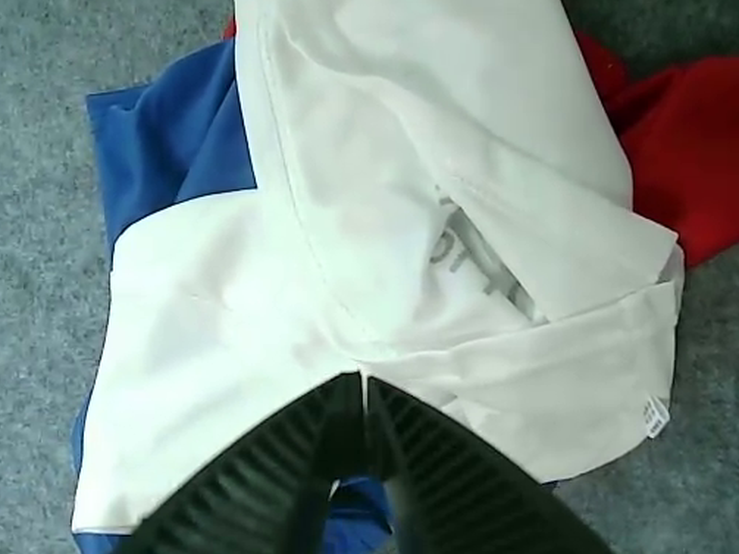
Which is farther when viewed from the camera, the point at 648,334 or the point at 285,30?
the point at 285,30

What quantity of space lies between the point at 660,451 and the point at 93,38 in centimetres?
30.9

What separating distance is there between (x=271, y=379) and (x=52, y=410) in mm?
164

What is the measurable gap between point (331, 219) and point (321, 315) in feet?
0.115

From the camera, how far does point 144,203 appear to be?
0.268 m

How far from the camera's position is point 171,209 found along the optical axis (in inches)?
10.41

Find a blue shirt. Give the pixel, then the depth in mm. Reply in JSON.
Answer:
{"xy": [168, 146], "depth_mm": 268}

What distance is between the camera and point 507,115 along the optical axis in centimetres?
21.7

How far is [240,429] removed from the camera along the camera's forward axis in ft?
0.822

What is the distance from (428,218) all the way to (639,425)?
0.108 metres

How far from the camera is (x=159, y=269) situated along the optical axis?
0.857 feet

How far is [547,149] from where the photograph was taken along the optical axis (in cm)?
21.1

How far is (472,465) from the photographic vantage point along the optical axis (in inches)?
4.06

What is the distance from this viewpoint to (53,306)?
345 mm

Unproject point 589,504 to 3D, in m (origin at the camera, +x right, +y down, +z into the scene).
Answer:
(0.088, 0.091, 0.261)

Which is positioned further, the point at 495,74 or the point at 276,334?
the point at 276,334

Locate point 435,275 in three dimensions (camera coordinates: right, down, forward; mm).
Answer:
(22, 0, 218)
